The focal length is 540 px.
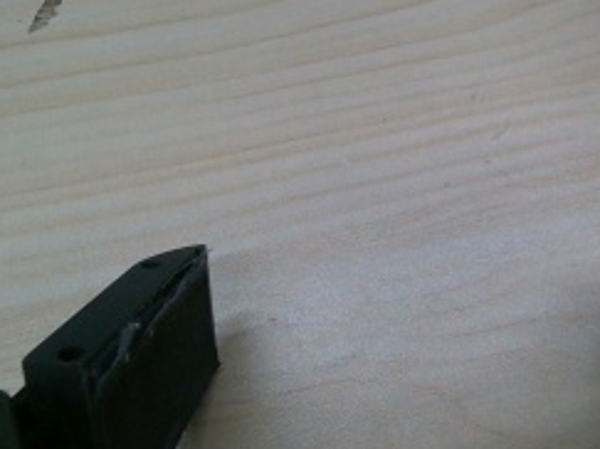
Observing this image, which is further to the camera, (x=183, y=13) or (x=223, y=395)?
(x=183, y=13)

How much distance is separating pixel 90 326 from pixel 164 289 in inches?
0.50

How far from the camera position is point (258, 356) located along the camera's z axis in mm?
112

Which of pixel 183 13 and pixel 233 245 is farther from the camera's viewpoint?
pixel 183 13

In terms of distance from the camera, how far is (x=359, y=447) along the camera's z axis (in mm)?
100

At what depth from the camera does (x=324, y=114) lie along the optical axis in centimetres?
14.1

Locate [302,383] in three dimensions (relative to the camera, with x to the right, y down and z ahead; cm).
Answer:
(0.1, 3.2, 10.8)

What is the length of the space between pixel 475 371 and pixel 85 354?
72 millimetres

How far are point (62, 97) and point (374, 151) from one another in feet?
0.279

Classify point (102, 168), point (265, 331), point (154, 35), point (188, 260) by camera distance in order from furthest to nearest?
1. point (154, 35)
2. point (102, 168)
3. point (265, 331)
4. point (188, 260)

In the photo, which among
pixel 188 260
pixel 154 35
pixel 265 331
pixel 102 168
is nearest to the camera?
pixel 188 260

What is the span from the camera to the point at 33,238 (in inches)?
5.30

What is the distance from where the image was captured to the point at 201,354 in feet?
0.306

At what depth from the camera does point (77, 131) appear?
0.149m

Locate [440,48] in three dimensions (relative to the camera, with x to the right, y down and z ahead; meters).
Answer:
(0.039, -0.049, 0.147)

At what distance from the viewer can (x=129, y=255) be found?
0.128 m

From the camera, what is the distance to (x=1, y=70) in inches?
6.41

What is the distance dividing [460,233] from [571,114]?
47mm

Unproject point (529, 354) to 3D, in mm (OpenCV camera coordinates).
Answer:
(47, 27, 103)

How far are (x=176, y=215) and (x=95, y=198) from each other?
21mm

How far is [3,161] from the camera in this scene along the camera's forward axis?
14.7 centimetres

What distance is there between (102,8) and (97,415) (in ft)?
0.458

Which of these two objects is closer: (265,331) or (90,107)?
(265,331)
